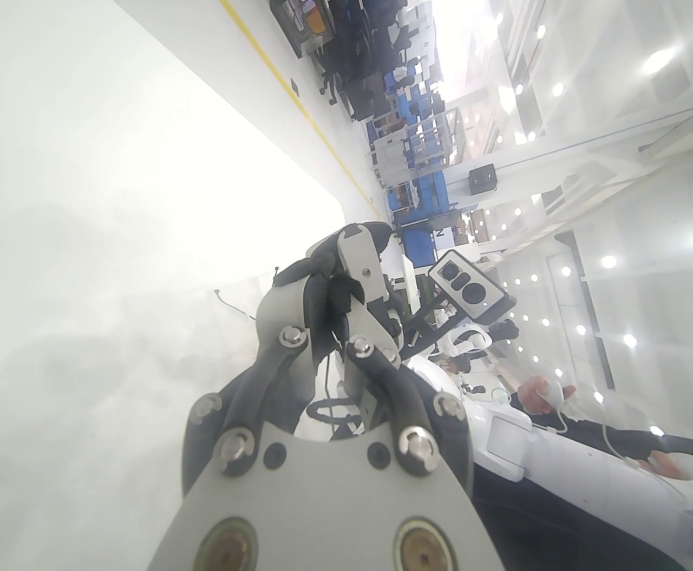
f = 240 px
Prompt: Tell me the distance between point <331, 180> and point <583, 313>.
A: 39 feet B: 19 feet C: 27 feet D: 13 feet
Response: B

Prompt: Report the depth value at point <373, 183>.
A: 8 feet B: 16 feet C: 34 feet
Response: B

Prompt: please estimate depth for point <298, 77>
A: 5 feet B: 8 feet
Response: B

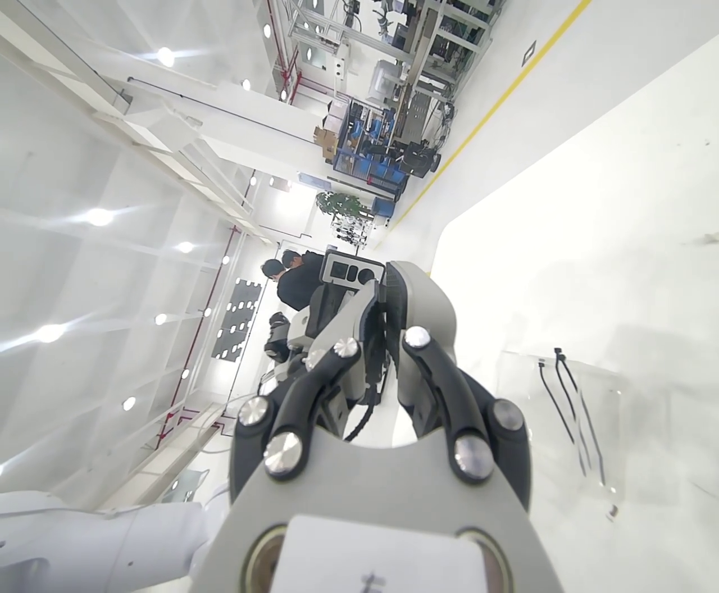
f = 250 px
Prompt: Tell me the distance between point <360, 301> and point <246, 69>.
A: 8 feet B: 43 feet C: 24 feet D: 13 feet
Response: C

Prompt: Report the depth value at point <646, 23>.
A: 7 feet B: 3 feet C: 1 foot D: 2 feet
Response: B

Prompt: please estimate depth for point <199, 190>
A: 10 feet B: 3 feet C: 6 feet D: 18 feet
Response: D

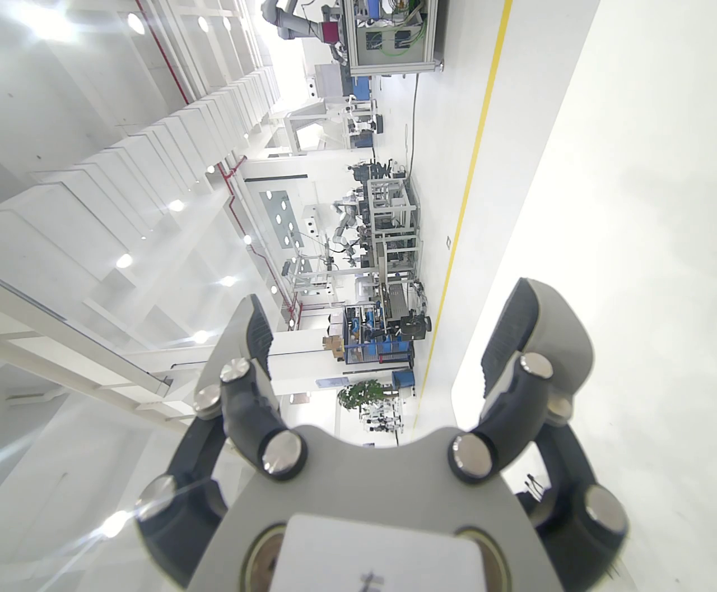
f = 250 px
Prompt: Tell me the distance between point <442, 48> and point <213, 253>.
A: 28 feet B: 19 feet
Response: B

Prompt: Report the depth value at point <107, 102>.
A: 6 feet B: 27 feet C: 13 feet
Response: C

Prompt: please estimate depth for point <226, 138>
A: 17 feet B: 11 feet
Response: A

